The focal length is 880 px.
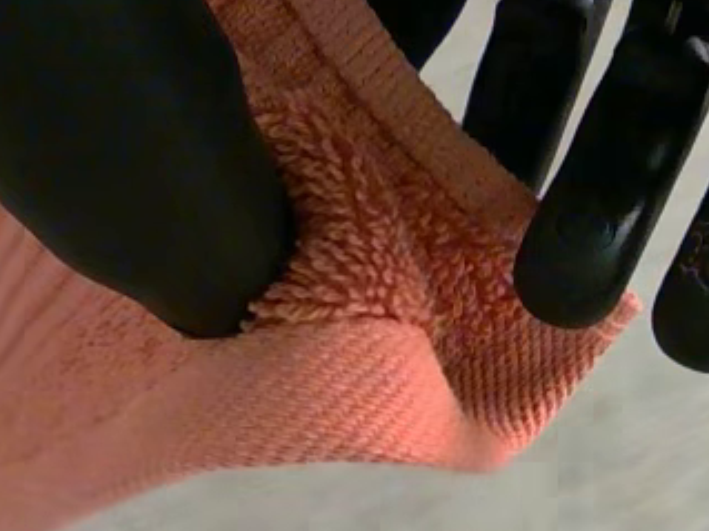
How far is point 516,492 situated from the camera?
568 mm

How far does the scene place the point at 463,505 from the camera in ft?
1.835

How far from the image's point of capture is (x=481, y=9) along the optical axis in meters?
0.626

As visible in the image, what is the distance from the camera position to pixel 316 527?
1.770 ft

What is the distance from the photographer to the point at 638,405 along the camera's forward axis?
23.48 inches

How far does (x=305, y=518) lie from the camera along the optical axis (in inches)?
21.22

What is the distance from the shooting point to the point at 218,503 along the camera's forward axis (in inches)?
20.93
